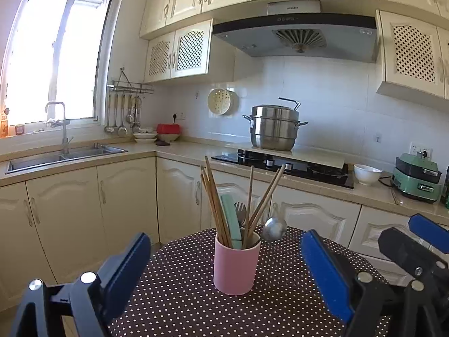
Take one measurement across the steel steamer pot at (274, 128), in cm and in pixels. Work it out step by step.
Physical size ~ 30.3 cm
Edges: (249, 133), (301, 122)
Size in the image = sqrt((301 - 249)**2 + (133 - 122)**2) = 53 px
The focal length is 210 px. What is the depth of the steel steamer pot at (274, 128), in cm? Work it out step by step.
Distance = focal length * physical size / size in the image = 210 * 30.3 / 53 = 120.1 cm
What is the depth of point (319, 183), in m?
0.851
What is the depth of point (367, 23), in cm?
57.2
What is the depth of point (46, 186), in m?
0.752
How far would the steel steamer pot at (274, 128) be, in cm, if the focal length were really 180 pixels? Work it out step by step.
Distance = focal length * physical size / size in the image = 180 * 30.3 / 53 = 102.9 cm
